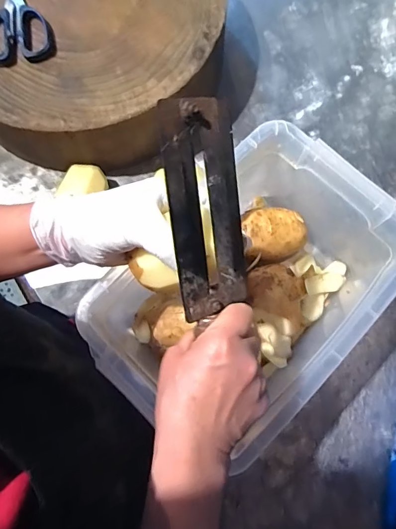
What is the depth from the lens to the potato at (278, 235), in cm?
50.6
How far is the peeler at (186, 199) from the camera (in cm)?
28.4
